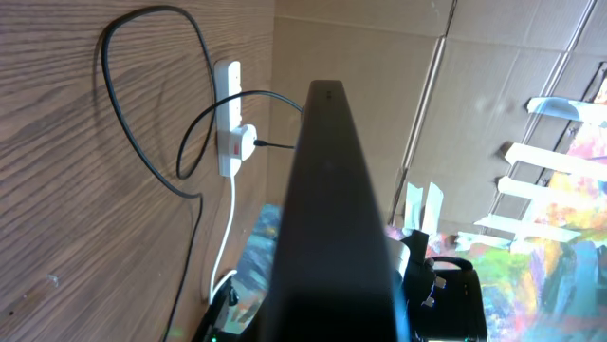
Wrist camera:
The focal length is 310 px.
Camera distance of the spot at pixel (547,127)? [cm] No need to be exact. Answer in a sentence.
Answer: The spot at pixel (547,127) appears at a camera distance of 83 cm.
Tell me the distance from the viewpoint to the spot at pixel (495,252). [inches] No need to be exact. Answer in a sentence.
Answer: Along the camera's viewing axis, the spot at pixel (495,252) is 41 in out.
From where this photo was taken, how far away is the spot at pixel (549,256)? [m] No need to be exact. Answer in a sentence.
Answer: The spot at pixel (549,256) has a depth from the camera of 1.03 m.
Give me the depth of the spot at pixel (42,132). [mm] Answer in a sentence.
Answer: The spot at pixel (42,132) has a depth from the camera of 207 mm.
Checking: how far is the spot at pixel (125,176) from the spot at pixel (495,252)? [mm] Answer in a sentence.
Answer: The 3D distance between the spot at pixel (125,176) and the spot at pixel (495,252) comes to 1147 mm.
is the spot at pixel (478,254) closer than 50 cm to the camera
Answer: No.
